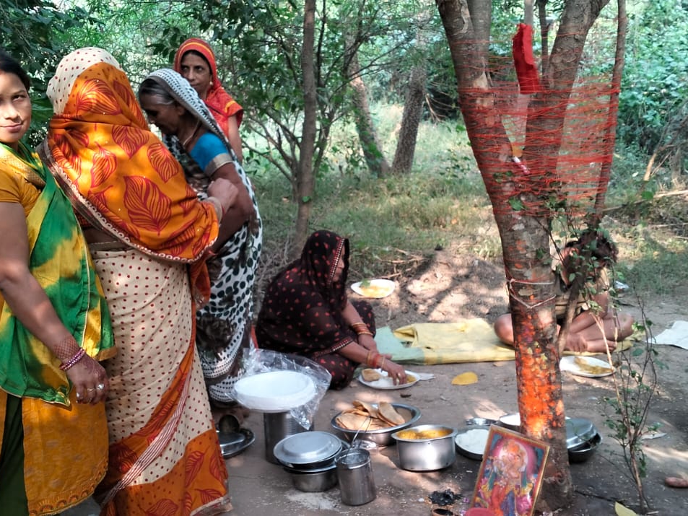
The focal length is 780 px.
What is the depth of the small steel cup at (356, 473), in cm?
307.4
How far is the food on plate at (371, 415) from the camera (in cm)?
368.0
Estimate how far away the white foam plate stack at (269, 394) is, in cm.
347.3
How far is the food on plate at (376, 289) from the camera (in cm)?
629.3
